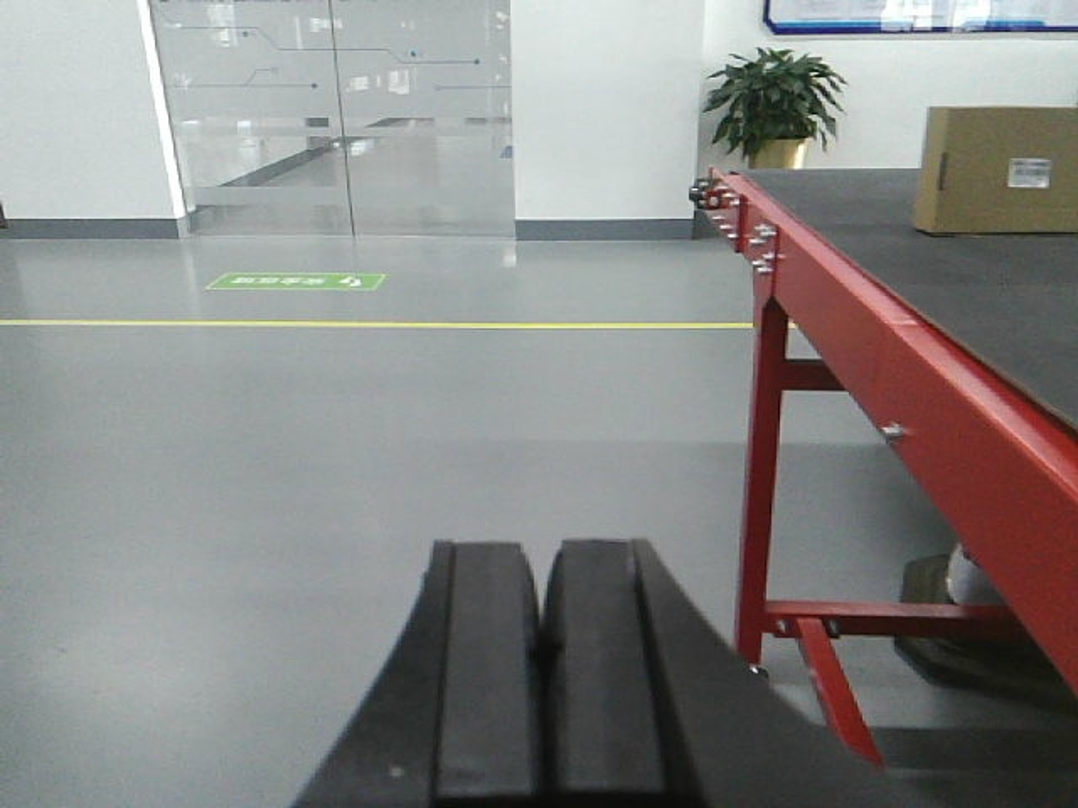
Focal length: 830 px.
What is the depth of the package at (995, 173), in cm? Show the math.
Physical span ≈ 14.8 cm
Edges: (995, 106), (995, 233)
Span in pixels = 233 − 106 = 127 px
Depth = focal length × physical span / span in pixels = 830 × 14.8 / 127 = 96.7 cm
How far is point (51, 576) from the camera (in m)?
1.660
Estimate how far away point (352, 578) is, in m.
1.642
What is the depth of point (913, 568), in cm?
157.5
